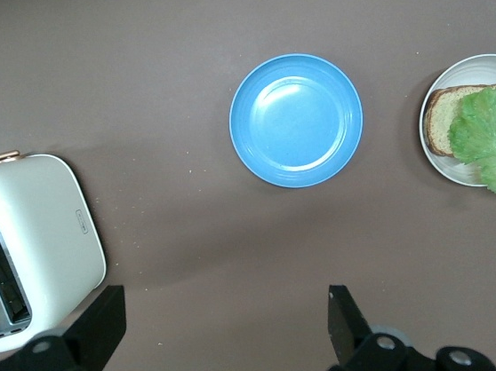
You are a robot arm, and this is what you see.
Sweeping the ruffled lettuce leaf at (491, 118) farther from the white toaster at (30, 240): fingers go on which side of the ruffled lettuce leaf at (491, 118), right or left, in the camera view?
A) right
B) left
-> B
If the white toaster at (30, 240) drifted to the left in the image and the ruffled lettuce leaf at (491, 118) didn't move, would the two get closer horizontally?
A) no
B) yes
-> A
Ranked by vertical place in the image, with rank 1 nearest the top edge, which of the ruffled lettuce leaf at (491, 118) or the white toaster at (30, 240) has the lower-numbered rank?
A) the white toaster
B) the ruffled lettuce leaf
-> B
